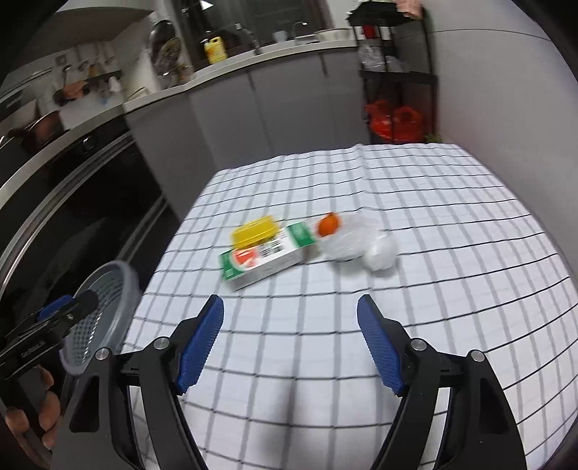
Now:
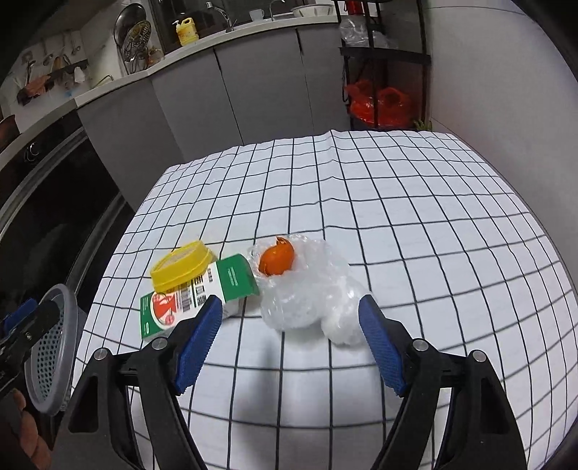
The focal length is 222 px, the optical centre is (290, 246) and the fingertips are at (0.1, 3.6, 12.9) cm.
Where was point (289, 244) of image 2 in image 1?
[336, 216]
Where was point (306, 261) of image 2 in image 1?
[349, 225]
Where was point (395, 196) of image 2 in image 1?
[410, 189]
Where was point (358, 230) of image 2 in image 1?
[385, 210]
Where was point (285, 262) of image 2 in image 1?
[334, 226]
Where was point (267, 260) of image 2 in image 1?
[321, 226]
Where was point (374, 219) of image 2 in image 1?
[395, 204]
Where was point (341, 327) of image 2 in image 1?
[378, 254]
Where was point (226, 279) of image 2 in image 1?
[297, 235]
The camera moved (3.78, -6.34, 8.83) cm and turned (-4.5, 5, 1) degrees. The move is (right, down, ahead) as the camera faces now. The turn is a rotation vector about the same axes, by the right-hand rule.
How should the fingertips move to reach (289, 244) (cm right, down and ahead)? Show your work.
Match in image 1: (336, 216)
Lens distortion: small
With the camera's turn undone = (336, 216) rotated by (4.5, -5, -1) degrees = (316, 198)
Shift in y = 198 - 244 = -46 px
Pixels from centre = 198 - 246 = -48 px
Depth = (focal length * move down - pixels from centre * move ahead) / shift = (222 * (-6.34) - (-48) * 8.83) / (-46) = (-1407.48 - (-423.84)) / (-46) = -983.64 / (-46) = 21.4 cm
Right of the camera = (x - centre x) * depth / focal length = (289 - 290) * 21.4 / 222 = -0.1 cm
Down from the camera = (y - centre y) * depth / focal length = (244 - 246) * 21.4 / 222 = -0.2 cm
Offset = (right, down, depth) - fingertips = (-0.1, -0.2, 21.4) - (0.1, 3.6, 12.9) = (-0.2, -3.8, 8.5) cm
Is that point where the fingertips would close? no
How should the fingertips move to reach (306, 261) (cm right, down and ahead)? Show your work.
Match in image 1: (349, 225)
Lens distortion: small
With the camera's turn undone = (349, 225) rotated by (4.5, -5, -1) degrees = (329, 207)
Shift in y = 207 - 261 = -54 px
Pixels from centre = 207 - 246 = -39 px
Depth = (focal length * move down - pixels from centre * move ahead) / shift = (222 * (-6.34) - (-39) * 8.83) / (-54) = (-1407.48 - (-344.37)) / (-54) = -1063.11 / (-54) = 19.7 cm
Right of the camera = (x - centre x) * depth / focal length = (306 - 290) * 19.7 / 222 = 1.4 cm
Down from the camera = (y - centre y) * depth / focal length = (261 - 246) * 19.7 / 222 = 1.3 cm
Offset = (right, down, depth) - fingertips = (1.4, 1.3, 19.7) - (0.1, 3.6, 12.9) = (1.3, -2.3, 6.8) cm
Is that point where the fingertips would close? no
